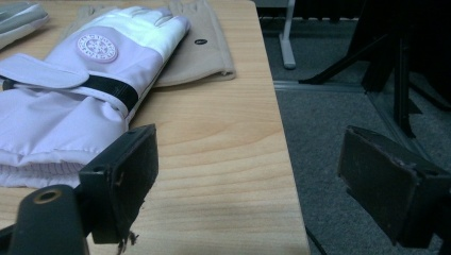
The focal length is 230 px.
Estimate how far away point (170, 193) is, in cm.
13.6
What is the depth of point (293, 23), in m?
1.98
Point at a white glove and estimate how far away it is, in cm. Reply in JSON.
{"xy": [69, 105], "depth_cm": 14.6}
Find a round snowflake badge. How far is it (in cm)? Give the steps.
Location: (96, 47)
Endpoints: (80, 39), (115, 56)
Size in the image = √((115 - 80)² + (56 - 39)²) = 39 px
True size ≈ 3.3 cm
Depth = focal length × true size / size in the image = 230 × 3.3 / 39 = 19.5 cm
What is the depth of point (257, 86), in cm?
22.0
